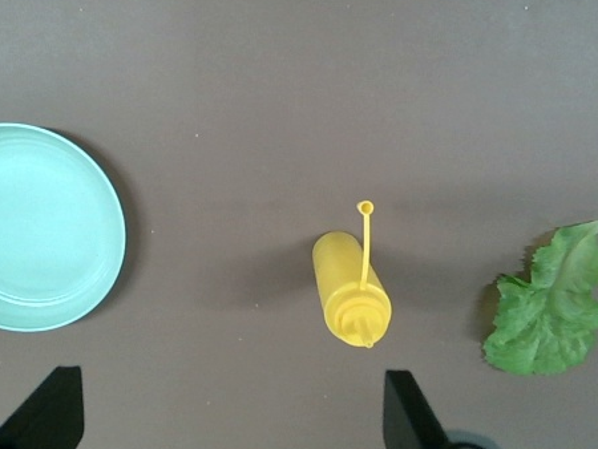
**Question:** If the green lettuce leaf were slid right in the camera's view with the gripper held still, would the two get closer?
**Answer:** no

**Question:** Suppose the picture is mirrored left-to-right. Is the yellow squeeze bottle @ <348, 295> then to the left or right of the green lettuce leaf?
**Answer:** right

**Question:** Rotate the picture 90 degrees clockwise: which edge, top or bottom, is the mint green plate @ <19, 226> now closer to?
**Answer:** top

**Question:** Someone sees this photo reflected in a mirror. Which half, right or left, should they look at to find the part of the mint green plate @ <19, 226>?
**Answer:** right

